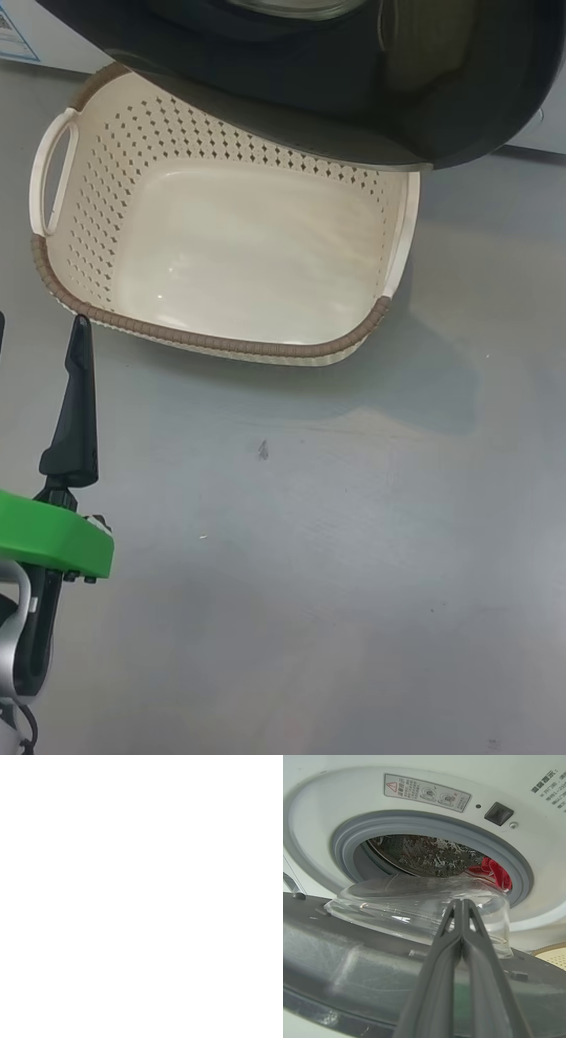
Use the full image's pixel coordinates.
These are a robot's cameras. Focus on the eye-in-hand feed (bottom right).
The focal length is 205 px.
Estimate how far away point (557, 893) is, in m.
0.278
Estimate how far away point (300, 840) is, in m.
0.272
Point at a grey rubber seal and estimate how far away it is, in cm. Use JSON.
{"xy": [353, 837], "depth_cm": 26.1}
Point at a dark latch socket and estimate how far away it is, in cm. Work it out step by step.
Pixel: (498, 813)
Edges: (489, 809), (507, 819)
Size in the image = sqrt((507 - 489)^2 + (819 - 809)^2) = 21 px
Physical size ≈ 1.9 cm
Depth = focal length * physical size / size in the image = 205 * 1.9 / 21 = 18.5 cm
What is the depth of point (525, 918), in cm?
37.3
